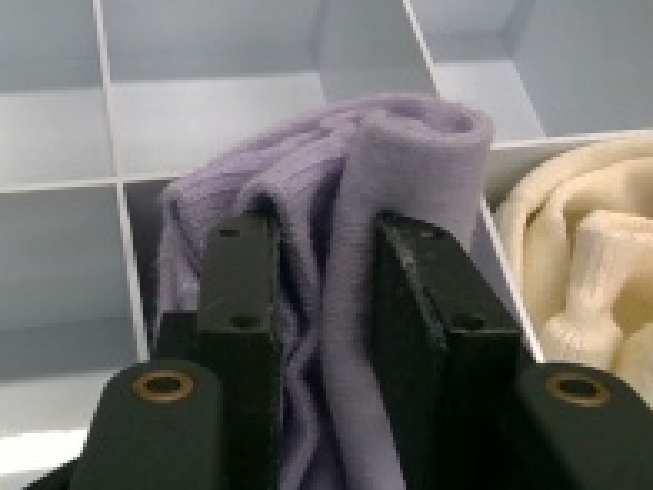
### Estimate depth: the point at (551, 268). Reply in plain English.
The distance from the camera to the point at (551, 268) is 0.134 metres.

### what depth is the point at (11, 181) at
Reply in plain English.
The z-distance from the camera to the point at (11, 181) is 0.176 metres.

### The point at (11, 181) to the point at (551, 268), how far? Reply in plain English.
The point at (11, 181) and the point at (551, 268) sit about 0.128 metres from each other.

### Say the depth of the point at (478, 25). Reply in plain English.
The range from the camera to the point at (478, 25) is 0.224 metres.

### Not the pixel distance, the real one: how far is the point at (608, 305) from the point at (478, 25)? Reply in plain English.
The real-world distance between the point at (608, 305) and the point at (478, 25) is approximately 0.123 metres.

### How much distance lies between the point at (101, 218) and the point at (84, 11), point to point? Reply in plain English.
Measured point to point, the point at (101, 218) and the point at (84, 11) are 0.081 metres apart.

